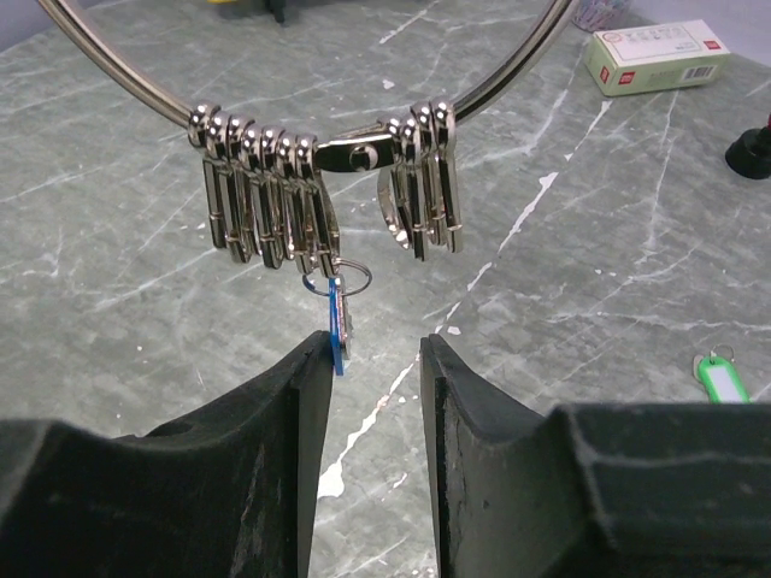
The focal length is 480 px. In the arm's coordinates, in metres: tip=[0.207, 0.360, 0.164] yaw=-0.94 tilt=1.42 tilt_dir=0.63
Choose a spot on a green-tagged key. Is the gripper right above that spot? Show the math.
Green-tagged key: at (716, 372)
Where the gripper would land: (384, 339)
Gap right in the picture ≈ 0.215 m
Gap up in the picture ≈ 0.047 m (measured parallel to the ground, though from here the point appears below the landing spot)
Picture right, in the arm's axes = (cos(yaw), sin(yaw)) = (cos(-0.94), sin(-0.94)) = (0.590, -0.808)
Picture up, in the arm's axes = (-sin(yaw), cos(yaw)) = (0.808, 0.590)
Move = gap right · picture right + gap up · picture up = 0.215 · (0.590, -0.808) + 0.047 · (0.808, 0.590) = (0.165, -0.146) m
Target = tip + move = (0.207, 0.360) + (0.165, -0.146) = (0.372, 0.214) m
Distance to move = √(0.165² + (-0.146)²) = 0.220 m
Lined up (within 0.02 m)? 0.220 ≥ 0.02, so no
